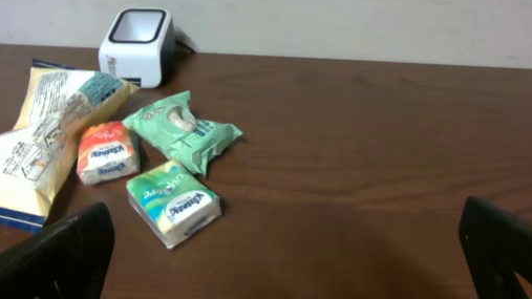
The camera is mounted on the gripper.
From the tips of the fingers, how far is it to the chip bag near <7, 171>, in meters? Roughly 0.298 m.
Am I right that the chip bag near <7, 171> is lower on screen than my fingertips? No.
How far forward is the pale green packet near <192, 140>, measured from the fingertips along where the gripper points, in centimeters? About 22.2 cm.
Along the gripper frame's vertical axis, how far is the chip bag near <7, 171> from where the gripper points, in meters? The up/down offset of the chip bag near <7, 171> from the tool axis, in the gripper's frame, is 0.095 m down.
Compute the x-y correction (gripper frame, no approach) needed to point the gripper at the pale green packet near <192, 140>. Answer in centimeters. Move 8.9 cm to the left and 9.7 cm down.
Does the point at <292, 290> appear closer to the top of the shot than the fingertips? No.
